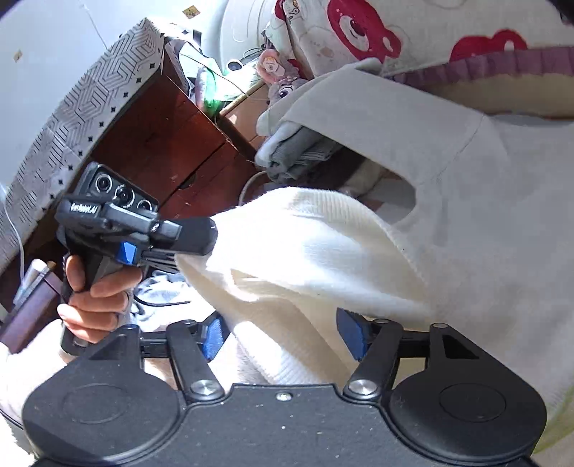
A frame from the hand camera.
camera range to point (297, 123): 418 mm
more distant of point (252, 167) / point (296, 177): Point (252, 167)
lens-to-point (332, 140) distance: 420 mm
point (452, 74) distance from lens: 369 mm
